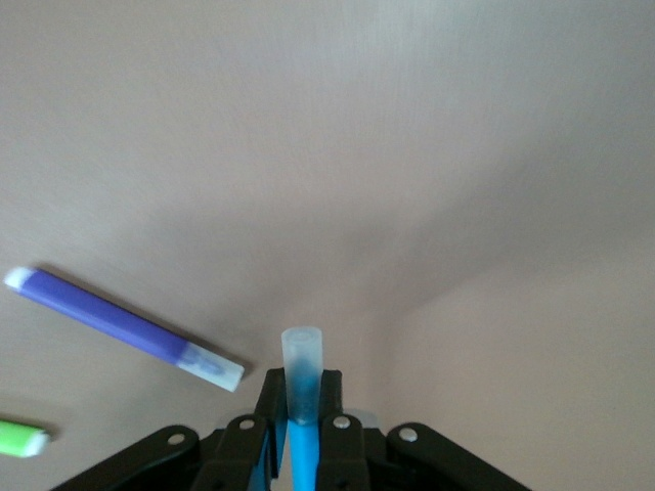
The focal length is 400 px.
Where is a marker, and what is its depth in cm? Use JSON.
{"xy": [37, 285], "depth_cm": 20.8}
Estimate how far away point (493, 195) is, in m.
0.211
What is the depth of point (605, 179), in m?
0.209
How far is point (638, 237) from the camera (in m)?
0.219
